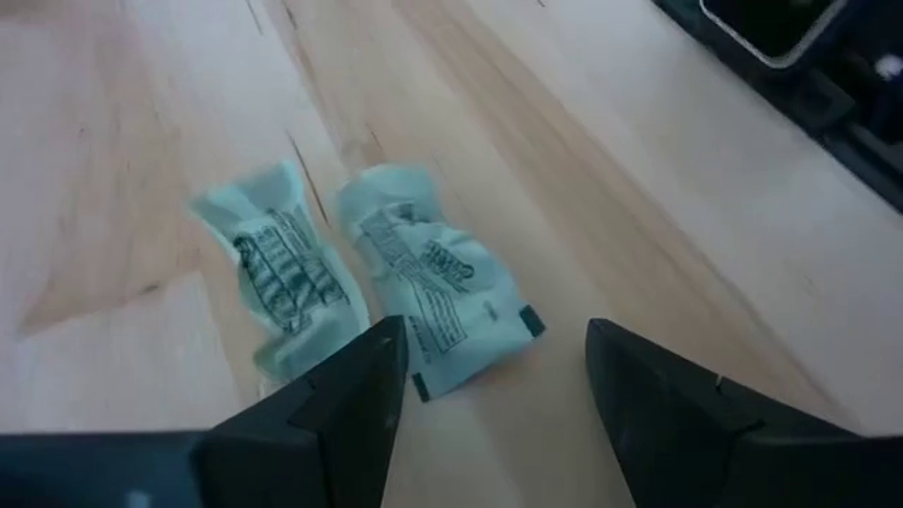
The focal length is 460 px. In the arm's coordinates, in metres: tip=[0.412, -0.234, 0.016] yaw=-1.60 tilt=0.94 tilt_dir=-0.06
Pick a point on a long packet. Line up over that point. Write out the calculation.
Long packet: at (443, 282)
Going straight down, the gripper lands at: (497, 338)
Gap right in the picture: about -0.013 m
Gap up in the picture: about 0.013 m
Picture right, in the arm's axes = (cos(yaw), sin(yaw)) = (cos(-1.60), sin(-1.60)) = (-0.029, -1.000)
Picture up, in the arm's axes = (-sin(yaw), cos(yaw)) = (1.000, -0.029)
Move = gap right * picture right + gap up * picture up = -0.013 * (-0.029, -1.000) + 0.013 * (1.000, -0.029) = (0.013, 0.013) m
Goal = tip + move = (0.412, -0.234) + (0.013, 0.013) = (0.425, -0.221) m
Distance to move = sqrt(0.013^2 + 0.013^2) = 0.018 m
Lined up to begin with (within 0.02 m)? 0.018 < 0.02, so yes
